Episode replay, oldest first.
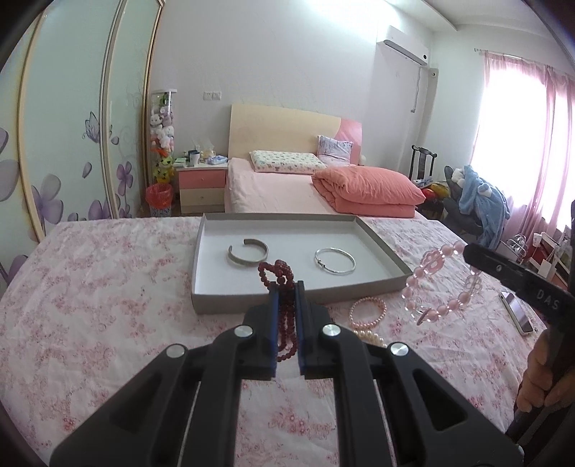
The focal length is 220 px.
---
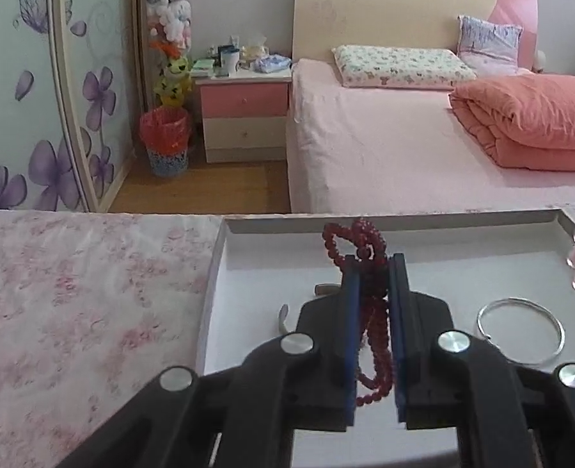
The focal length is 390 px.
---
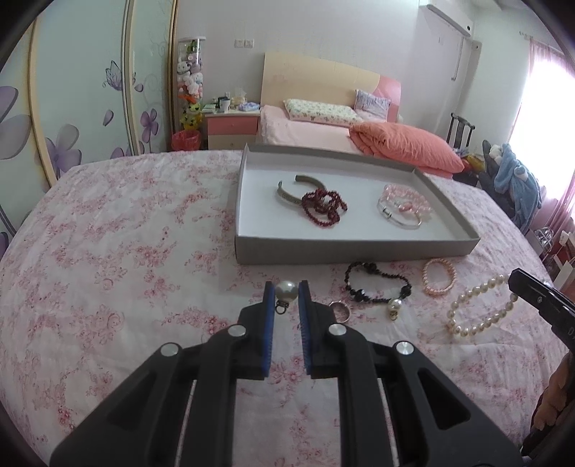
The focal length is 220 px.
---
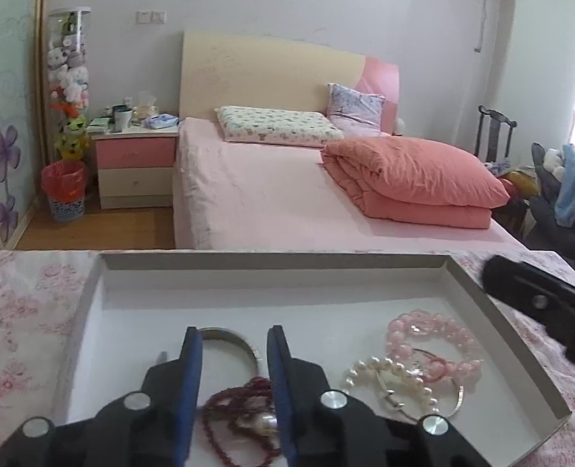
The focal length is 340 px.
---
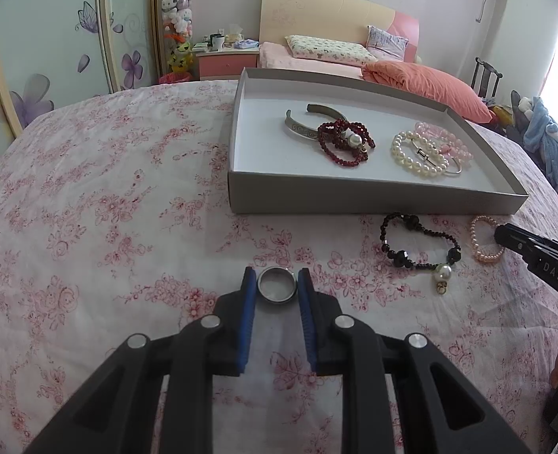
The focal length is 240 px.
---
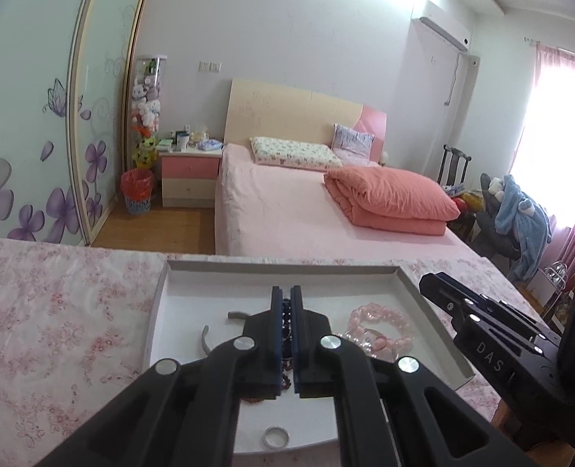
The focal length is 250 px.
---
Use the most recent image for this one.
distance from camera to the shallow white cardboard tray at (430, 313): 0.28 m
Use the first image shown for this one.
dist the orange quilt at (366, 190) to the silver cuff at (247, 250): 1.08 m
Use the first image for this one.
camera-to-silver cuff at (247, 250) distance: 0.37 m
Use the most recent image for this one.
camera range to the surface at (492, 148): 1.93 m
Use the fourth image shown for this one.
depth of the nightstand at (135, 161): 1.64 m
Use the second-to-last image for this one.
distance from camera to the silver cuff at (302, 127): 0.21 m
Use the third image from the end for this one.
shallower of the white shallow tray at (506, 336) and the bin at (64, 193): the white shallow tray
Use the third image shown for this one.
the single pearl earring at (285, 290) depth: 0.12 m
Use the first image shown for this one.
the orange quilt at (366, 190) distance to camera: 1.25 m
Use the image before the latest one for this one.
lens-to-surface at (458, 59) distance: 1.69 m
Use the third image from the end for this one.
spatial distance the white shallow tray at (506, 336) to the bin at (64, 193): 1.83 m
